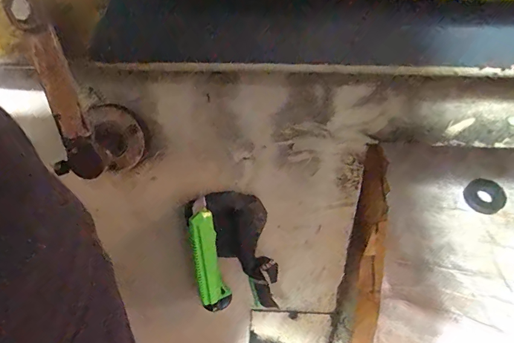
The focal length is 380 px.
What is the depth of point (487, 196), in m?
0.700
